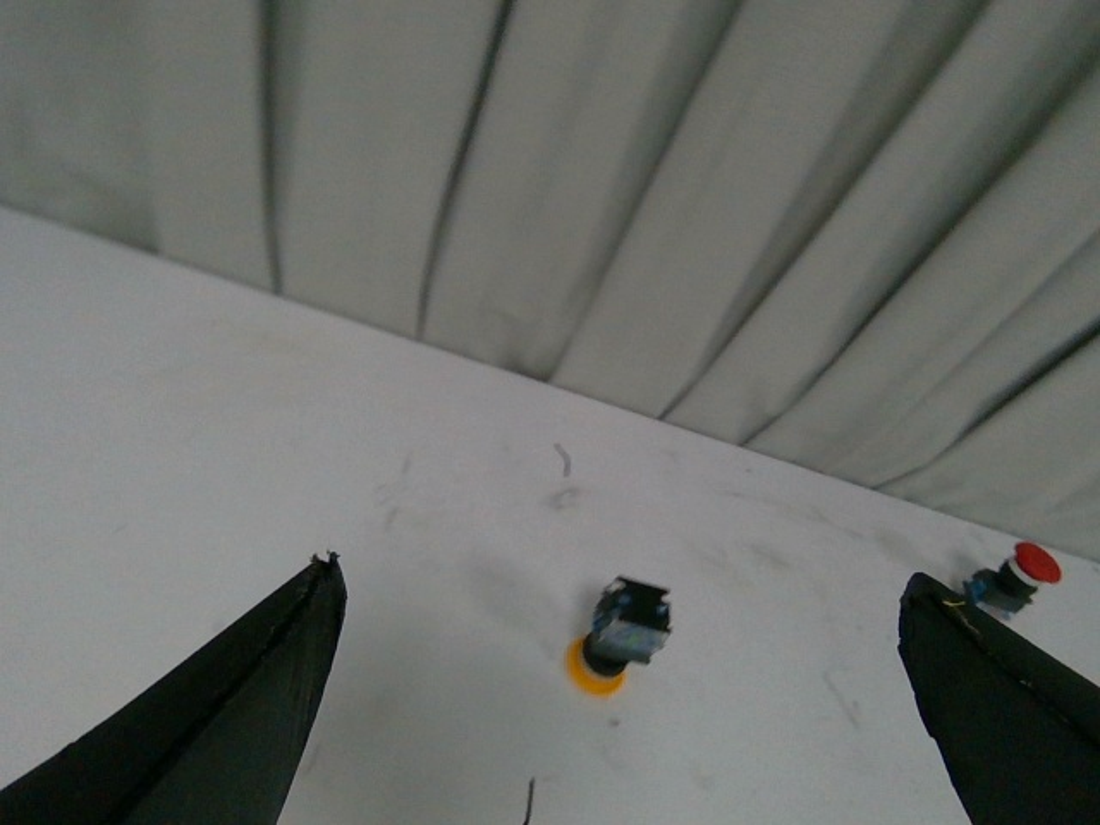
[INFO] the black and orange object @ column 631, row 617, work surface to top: 8 centimetres
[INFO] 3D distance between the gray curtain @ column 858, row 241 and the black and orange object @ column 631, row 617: 30 centimetres
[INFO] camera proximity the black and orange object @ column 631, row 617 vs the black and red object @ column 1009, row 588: the black and orange object
